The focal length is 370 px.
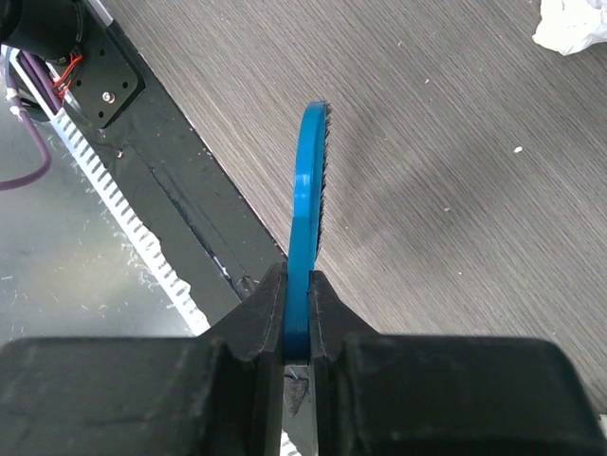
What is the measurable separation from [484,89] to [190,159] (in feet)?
0.81

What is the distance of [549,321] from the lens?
26.4cm

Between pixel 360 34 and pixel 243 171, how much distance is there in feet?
0.47

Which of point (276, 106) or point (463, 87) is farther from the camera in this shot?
point (276, 106)

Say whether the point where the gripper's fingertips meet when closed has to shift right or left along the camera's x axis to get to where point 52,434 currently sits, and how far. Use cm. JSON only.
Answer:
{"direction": "left", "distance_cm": 1.7}

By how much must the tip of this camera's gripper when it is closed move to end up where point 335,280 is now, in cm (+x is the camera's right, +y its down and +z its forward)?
(2.8, 2.6, 16.2)

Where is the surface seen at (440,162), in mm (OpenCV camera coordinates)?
(100, -48, 273)

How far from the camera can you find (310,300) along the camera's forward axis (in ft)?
0.34

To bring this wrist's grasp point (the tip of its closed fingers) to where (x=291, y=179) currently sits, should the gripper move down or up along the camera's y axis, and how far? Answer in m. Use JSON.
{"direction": "up", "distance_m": 0.059}

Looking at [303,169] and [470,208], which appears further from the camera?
[470,208]

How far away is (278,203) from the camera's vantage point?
319 mm

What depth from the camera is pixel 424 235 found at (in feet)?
0.93

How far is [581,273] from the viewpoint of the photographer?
0.25 metres

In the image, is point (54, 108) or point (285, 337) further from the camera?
point (54, 108)

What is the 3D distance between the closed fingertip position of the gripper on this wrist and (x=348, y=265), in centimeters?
16.2

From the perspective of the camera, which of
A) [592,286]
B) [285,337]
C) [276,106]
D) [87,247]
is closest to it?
[285,337]

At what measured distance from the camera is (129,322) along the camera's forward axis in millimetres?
386

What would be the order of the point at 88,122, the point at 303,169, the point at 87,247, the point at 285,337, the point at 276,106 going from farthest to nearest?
the point at 87,247, the point at 88,122, the point at 276,106, the point at 303,169, the point at 285,337

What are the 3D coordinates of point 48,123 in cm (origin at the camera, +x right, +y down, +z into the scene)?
(-27.0, -10.9, 38.7)

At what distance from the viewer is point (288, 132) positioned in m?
0.31

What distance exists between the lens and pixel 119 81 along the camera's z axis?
342 mm

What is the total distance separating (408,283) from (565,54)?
186 millimetres

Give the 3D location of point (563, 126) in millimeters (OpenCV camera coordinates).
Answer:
(173, -67, 246)

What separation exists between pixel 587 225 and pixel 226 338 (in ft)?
0.89

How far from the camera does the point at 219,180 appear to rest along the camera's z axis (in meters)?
0.33

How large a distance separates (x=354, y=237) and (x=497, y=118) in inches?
5.29

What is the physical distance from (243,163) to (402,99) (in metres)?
0.14
